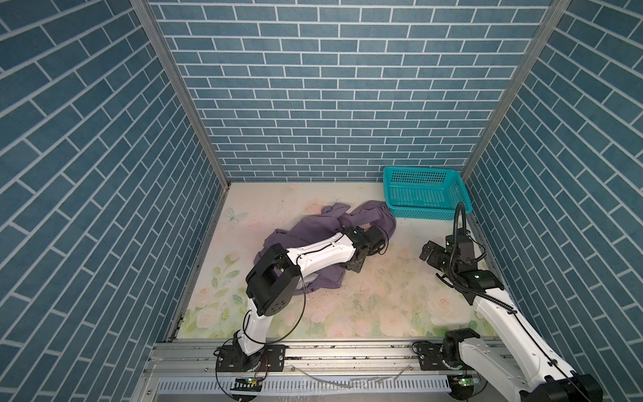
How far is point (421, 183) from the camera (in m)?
1.196
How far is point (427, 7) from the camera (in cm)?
72.4
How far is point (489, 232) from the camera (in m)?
1.058
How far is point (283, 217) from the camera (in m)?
1.102
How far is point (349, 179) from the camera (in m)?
1.251
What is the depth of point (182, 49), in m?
0.811
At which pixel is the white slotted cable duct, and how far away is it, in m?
(164, 385), 0.713 m
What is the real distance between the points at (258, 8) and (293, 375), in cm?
108.1
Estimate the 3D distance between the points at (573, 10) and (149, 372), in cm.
162.0
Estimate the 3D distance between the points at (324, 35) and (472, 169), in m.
0.879
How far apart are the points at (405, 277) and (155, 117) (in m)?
1.013
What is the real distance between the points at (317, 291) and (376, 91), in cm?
76.4
